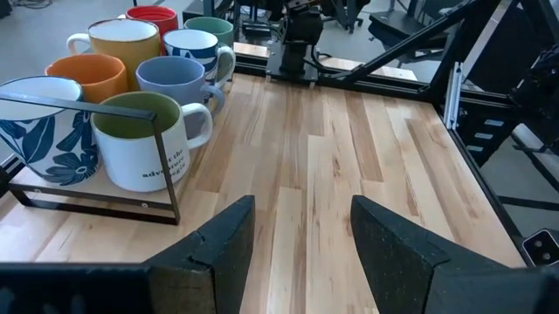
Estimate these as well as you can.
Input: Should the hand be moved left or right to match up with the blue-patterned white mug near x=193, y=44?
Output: left
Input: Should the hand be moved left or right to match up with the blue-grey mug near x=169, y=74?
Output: left
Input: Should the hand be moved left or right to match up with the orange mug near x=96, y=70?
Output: left
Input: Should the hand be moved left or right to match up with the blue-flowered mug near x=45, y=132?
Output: left
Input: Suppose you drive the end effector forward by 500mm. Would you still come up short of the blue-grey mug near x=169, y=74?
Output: nope
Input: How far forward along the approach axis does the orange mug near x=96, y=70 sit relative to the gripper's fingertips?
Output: 12.1in
